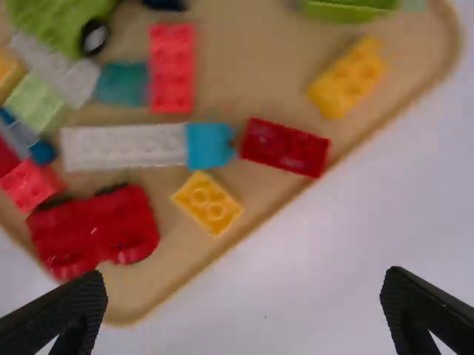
Give the distance from the end effector fingertips to the small red block seen at (x=30, y=183).
[a] 6 centimeters
[b] 11 centimeters
[c] 3 centimeters
[d] 21 centimeters
=> d
How much lateral travel brings the tool tip in line with the pale green block seen at (x=33, y=103)?
[a] right: 16 centimeters
[b] left: 16 centimeters
=> b
How much higher or lower than the tool line is the pale green block seen at (x=33, y=103), as seen by the wrist camera?
[a] down: 3 centimeters
[b] up: 3 centimeters
=> b
Is the yellow block seen at (x=201, y=197) leftward or rightward of the gripper?
[a] left
[b] right
=> a
Along the gripper's forward direction, how far do the fingertips have left to the pale green block seen at (x=33, y=103)?
[a] 15 centimeters
[b] 10 centimeters
=> a
